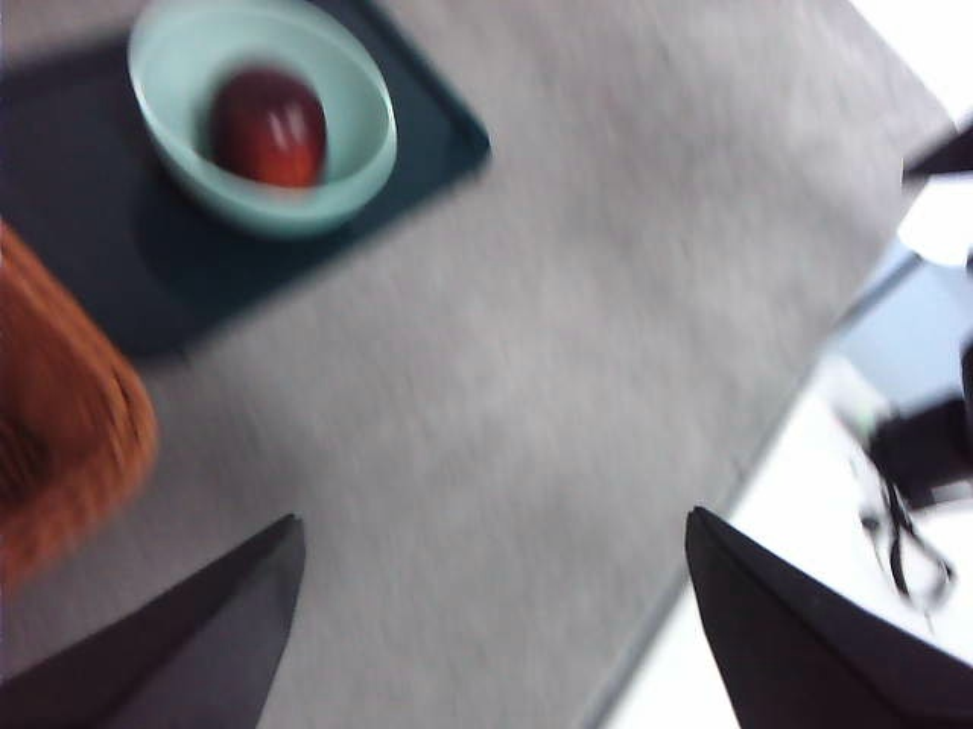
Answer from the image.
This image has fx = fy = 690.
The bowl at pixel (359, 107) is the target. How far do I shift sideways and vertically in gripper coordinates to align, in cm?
In the gripper frame, pointing the fingers straight at the bowl at pixel (359, 107) calls for a shift of 7.8 cm to the left and 7.1 cm up.
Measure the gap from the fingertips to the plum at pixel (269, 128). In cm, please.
Roughly 28.2 cm.
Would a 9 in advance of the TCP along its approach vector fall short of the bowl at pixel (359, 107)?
yep
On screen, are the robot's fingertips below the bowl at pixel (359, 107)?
Yep.
